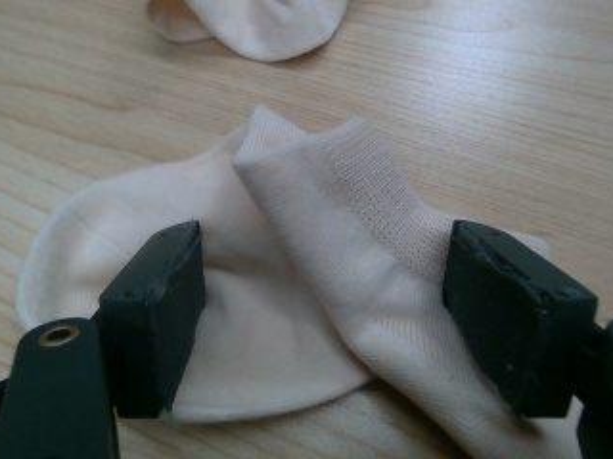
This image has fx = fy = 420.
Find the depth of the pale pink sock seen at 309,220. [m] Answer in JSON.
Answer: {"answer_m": 0.084}
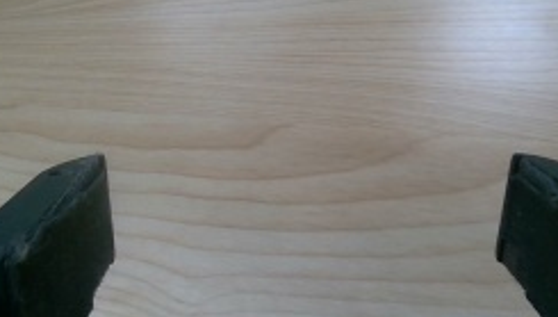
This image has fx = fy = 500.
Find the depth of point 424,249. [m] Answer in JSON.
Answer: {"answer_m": 0.146}
